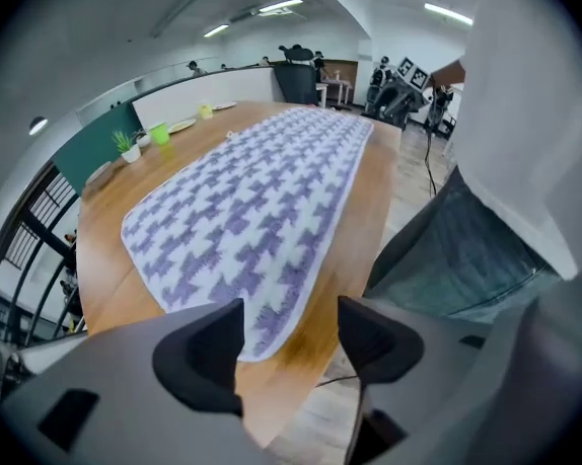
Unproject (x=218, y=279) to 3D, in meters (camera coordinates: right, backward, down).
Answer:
(-0.079, -0.156, 0.052)

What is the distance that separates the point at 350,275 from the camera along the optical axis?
16.4 cm

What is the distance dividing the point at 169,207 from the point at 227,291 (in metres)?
0.192

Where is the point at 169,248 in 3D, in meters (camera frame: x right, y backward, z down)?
(-0.165, -0.177, 0.024)

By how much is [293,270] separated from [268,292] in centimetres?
3.5

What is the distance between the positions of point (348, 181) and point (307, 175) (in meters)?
0.073

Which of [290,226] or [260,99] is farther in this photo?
[260,99]

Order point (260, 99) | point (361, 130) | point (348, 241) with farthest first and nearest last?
point (260, 99) > point (361, 130) > point (348, 241)

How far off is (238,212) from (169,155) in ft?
1.213

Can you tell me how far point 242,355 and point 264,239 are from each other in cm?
12.5

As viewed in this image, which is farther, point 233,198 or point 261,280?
point 233,198

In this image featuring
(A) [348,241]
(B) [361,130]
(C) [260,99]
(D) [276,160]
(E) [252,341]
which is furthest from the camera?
(C) [260,99]

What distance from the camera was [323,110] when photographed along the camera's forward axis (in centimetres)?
53.5

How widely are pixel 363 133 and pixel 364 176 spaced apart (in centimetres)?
25.9

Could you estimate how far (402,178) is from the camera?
1535 mm

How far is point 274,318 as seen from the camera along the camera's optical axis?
13.6cm

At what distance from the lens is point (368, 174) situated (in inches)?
10.84

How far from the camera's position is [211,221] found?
7.96 inches

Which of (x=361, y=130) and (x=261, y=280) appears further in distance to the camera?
(x=361, y=130)

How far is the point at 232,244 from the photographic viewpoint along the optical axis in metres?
0.180

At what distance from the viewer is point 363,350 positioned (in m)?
0.062

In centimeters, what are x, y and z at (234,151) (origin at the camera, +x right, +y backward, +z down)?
(-13.3, -32.0, -19.0)

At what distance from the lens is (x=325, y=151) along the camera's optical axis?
31.4 cm
